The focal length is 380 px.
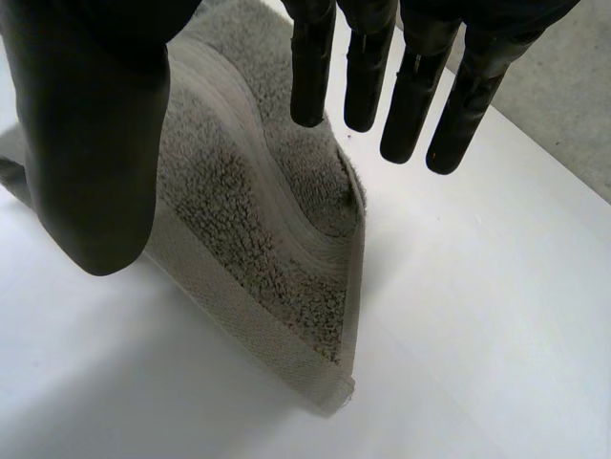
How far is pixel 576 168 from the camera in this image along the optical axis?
0.579 m

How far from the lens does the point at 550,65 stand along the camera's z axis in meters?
0.552

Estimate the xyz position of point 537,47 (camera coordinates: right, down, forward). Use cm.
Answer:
(34.9, -26.5, 55.3)

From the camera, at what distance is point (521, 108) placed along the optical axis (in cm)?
59.3

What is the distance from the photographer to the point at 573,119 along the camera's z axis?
21.98 inches

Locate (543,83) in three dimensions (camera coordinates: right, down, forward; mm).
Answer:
(366, -216, 564)

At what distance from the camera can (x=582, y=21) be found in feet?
1.683

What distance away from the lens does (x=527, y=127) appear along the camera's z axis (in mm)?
598

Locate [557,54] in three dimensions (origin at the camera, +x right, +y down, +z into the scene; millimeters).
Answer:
(371, -251, 542)

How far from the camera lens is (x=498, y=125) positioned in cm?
55.7

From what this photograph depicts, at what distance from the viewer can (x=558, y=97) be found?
0.559 m

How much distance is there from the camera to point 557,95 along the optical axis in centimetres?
56.0
